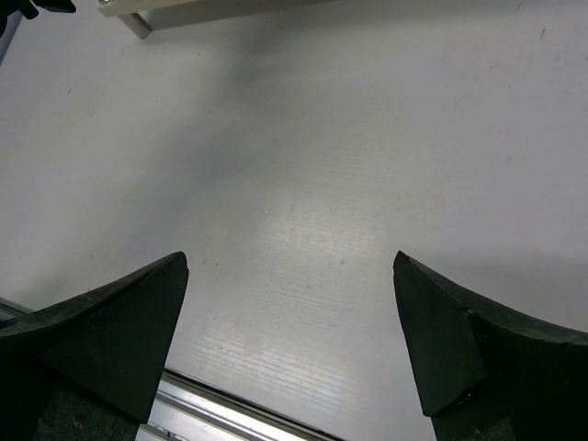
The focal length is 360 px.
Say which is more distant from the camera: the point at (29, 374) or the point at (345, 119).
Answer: the point at (345, 119)
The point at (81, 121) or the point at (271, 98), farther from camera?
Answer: the point at (81, 121)
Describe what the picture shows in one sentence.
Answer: Two dark gripper fingers reach in from the bottom corners over a mostly empty pale grey surface, with a metallic rail at the lower left and part of a light-coloured object at the top edge.
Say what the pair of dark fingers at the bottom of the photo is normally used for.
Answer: Grasping and holding objects
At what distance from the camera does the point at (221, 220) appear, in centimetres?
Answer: 38 cm
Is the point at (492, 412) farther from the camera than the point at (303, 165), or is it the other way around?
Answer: the point at (303, 165)
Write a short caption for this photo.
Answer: Gripper over a bare pale surface
